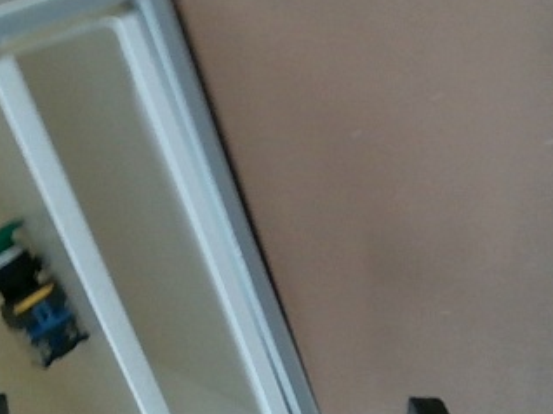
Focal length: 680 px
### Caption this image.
A blurry view shows a pale, drawer-like compartment with a small multicoloured object in it, beside a plain brownish surface.

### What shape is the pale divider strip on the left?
It is long, straight and narrow.

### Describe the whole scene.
A plain brownish-pink surface fills the right side, and a tilted, pale compartment with a grey edge and a white divider is on the left. A small object with green, black, yellow and blue parts lies in the compartment at the far left. Dark tips, likely of a gripper, show along the bottom edge.

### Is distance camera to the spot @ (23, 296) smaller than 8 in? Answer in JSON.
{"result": false}

